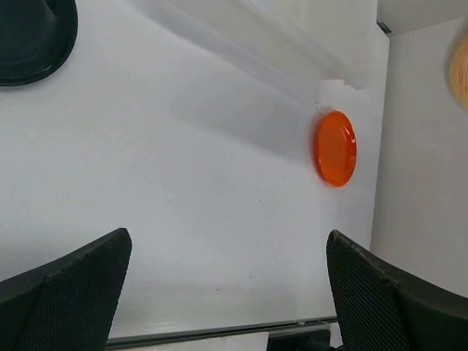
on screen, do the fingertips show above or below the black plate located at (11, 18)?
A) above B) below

B

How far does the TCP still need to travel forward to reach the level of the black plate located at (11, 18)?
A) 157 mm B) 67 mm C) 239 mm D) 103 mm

C

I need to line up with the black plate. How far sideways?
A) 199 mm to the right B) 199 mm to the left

B

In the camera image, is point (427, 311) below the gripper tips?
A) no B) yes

B

